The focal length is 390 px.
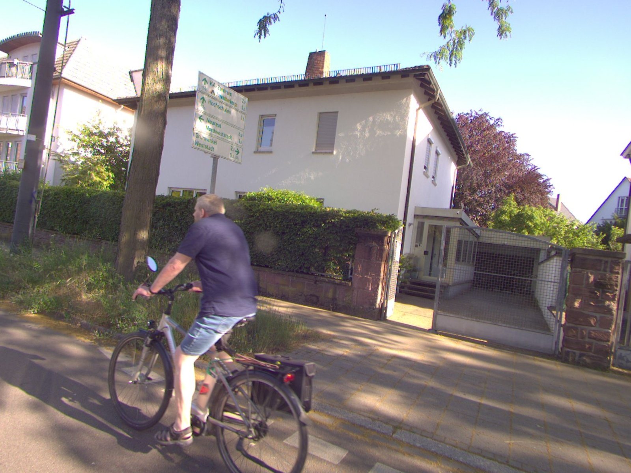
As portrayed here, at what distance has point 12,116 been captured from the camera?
23.8 meters

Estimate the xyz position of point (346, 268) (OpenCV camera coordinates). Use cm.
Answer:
(67, 67, 844)

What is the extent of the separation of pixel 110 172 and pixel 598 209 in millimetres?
58502

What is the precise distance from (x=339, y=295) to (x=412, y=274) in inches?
259

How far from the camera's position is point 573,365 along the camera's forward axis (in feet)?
20.4

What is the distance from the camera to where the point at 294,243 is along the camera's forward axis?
8.77 m

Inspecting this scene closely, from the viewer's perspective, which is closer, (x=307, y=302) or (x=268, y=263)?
(x=268, y=263)

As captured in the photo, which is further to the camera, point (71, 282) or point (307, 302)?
point (307, 302)

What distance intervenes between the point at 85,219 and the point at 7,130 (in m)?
17.3

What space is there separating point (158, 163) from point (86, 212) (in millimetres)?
7537

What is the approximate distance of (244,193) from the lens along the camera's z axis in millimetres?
16044

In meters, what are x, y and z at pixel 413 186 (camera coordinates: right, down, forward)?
(3.54, -1.73, 14.19)

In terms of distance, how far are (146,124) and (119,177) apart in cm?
1521

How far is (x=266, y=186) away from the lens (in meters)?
15.5

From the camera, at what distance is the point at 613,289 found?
6111 mm

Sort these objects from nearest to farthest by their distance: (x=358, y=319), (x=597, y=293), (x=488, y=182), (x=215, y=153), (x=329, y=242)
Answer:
(x=215, y=153)
(x=597, y=293)
(x=358, y=319)
(x=329, y=242)
(x=488, y=182)

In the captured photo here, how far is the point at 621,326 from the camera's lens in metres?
6.18

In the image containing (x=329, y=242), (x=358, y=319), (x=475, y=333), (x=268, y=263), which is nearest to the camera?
(x=268, y=263)

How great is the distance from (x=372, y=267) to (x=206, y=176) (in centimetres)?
1126

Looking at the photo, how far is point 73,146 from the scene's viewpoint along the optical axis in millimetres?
23308

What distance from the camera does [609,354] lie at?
6070 millimetres

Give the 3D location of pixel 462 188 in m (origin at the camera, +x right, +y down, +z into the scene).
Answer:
(16.99, -5.36, 45.36)

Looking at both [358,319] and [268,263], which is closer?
[268,263]
